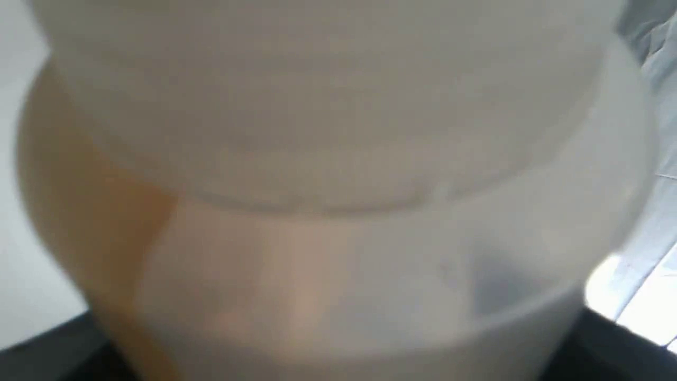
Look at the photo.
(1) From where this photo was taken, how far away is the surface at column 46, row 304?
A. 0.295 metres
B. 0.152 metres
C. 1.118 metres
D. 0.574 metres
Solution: A
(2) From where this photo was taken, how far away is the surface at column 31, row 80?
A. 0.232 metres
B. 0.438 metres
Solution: A
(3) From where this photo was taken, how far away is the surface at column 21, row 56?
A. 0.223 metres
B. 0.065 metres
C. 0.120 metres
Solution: A
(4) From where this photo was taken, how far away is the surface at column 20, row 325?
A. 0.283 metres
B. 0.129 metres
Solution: A
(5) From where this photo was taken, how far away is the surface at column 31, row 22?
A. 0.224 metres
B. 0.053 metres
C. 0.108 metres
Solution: A
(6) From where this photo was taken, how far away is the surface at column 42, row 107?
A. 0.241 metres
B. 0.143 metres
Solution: A
